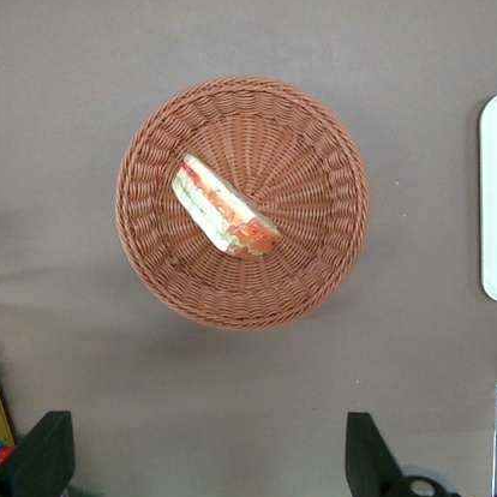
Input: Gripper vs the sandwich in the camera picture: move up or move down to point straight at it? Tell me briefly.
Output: Head up to aim at the sandwich.
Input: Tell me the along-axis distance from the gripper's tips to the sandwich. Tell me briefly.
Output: 34.0 centimetres.
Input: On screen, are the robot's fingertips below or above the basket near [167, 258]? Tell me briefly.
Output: In the image, the robot's fingertips are below the basket near [167, 258].
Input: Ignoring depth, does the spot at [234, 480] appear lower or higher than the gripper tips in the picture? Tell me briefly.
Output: The spot at [234, 480] is lower in the picture.
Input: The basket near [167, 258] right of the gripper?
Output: no
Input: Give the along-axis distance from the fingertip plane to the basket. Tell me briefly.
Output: Close to 43.1 centimetres.
